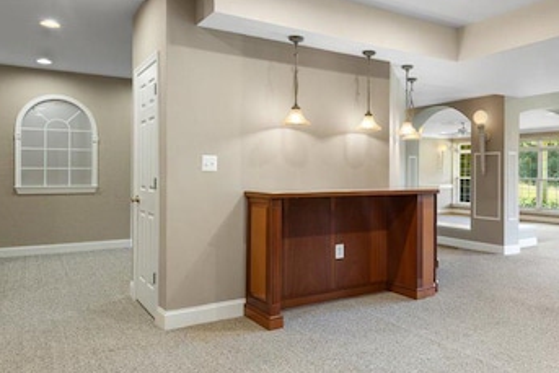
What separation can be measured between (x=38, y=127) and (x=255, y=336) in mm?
5336

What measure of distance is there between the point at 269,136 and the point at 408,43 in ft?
5.18

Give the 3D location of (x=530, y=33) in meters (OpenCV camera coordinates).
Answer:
(2.22, -1.36, 3.97)

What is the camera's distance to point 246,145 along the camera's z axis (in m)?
4.20

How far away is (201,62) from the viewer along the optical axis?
13.1 ft

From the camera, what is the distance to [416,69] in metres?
5.17

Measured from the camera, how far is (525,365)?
2.81 m

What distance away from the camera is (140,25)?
459 cm

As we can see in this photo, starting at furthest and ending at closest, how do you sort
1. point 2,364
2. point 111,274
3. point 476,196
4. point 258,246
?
1. point 476,196
2. point 111,274
3. point 258,246
4. point 2,364

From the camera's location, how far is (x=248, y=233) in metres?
4.18

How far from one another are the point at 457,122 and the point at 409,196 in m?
7.11

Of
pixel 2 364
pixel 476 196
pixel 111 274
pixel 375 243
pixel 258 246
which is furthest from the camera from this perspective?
pixel 476 196

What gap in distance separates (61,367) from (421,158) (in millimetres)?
12023

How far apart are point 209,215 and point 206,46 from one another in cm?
135

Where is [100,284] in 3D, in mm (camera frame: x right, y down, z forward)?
(-1821, 1023, 5523)

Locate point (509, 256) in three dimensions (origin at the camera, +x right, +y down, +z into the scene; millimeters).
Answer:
(3326, 1018, 6578)

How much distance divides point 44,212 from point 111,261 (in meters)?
1.44

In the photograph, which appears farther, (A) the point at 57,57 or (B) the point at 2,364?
(A) the point at 57,57

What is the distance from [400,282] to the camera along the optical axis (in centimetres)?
464

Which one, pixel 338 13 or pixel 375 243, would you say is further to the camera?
pixel 375 243

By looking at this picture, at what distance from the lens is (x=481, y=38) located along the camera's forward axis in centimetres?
447

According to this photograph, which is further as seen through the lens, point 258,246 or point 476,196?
point 476,196

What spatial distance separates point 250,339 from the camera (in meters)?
3.57
